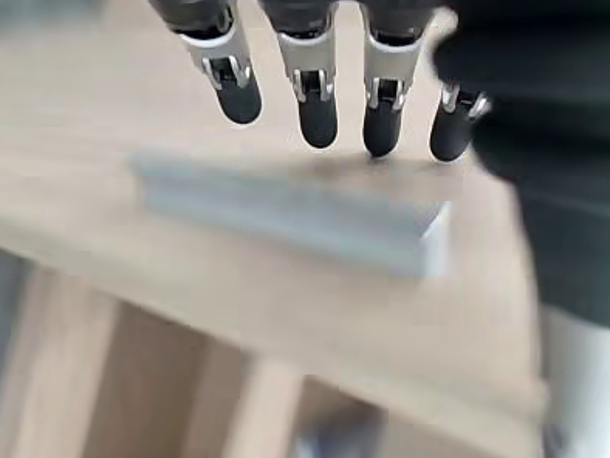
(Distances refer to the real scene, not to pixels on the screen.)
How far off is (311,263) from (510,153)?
0.075 metres

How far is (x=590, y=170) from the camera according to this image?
5.9 cm

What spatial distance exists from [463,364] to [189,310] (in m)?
0.074

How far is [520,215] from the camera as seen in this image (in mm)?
73

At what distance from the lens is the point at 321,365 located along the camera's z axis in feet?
0.386

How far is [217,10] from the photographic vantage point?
12.5 cm

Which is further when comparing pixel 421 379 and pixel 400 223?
pixel 400 223

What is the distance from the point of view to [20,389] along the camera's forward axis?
73.0 cm

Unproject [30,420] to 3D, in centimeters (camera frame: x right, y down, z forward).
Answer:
(-39.8, 28.1, 72.9)

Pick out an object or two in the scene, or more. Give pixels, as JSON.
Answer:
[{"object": "door handle", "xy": [294, 208]}]

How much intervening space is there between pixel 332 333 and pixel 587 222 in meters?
0.068

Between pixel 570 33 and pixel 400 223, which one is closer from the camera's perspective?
pixel 570 33

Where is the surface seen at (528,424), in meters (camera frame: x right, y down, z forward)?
(0.045, 0.040, 0.092)

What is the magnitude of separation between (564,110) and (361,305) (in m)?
0.075

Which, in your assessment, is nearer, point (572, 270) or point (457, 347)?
point (572, 270)

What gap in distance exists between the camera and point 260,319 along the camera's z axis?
12.6cm

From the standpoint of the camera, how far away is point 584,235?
0.063 metres

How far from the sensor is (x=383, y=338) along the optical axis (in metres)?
0.114
